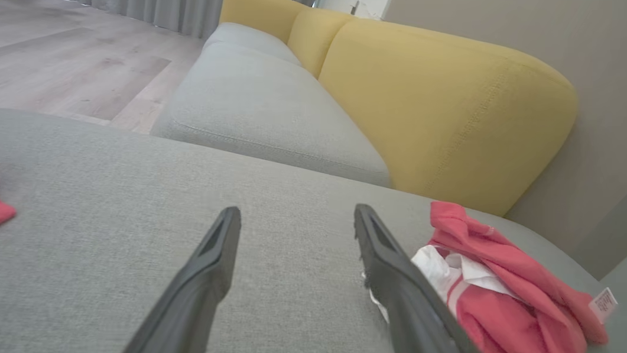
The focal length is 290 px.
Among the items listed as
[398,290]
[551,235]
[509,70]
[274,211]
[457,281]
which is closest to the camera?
[398,290]

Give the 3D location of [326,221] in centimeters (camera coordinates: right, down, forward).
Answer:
(1.5, 5.3, 34.3)

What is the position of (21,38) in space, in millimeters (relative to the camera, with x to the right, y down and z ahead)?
(-1654, -790, 1494)

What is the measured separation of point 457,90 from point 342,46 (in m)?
0.843

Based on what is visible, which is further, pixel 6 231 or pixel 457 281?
pixel 457 281

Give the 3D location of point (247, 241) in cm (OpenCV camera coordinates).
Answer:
(-6.3, 6.2, 26.9)

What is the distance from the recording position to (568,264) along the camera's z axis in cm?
54.3

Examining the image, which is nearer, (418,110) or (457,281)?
(457,281)

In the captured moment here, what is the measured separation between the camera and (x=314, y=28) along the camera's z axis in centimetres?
185.5

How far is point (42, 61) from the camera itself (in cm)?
133.8

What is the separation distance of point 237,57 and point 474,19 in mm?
885

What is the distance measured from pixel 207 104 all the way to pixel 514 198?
78.9cm

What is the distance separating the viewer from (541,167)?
28.64 inches

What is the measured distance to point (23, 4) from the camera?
211.8 cm

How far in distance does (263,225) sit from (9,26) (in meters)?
2.430

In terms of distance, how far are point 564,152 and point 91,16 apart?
3422 mm

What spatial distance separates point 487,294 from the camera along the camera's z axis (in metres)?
0.260

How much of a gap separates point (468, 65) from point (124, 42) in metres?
2.412

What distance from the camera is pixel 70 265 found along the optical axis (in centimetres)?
18.8

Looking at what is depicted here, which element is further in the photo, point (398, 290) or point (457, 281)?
point (457, 281)

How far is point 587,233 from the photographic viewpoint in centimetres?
65.0

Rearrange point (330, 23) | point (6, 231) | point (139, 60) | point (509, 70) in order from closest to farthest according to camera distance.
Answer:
point (6, 231) → point (509, 70) → point (330, 23) → point (139, 60)

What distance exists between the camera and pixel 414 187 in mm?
733
